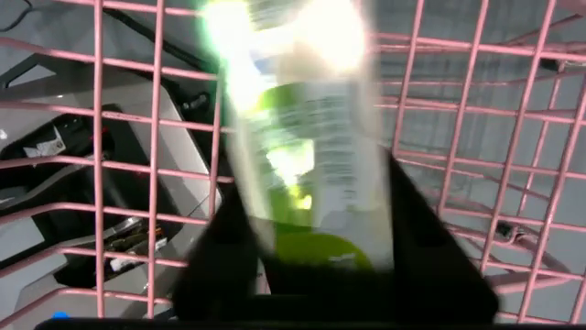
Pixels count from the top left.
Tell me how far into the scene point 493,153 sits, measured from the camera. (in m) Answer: 0.682m
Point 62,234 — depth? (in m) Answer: 0.594m
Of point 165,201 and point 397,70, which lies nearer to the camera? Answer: point 165,201
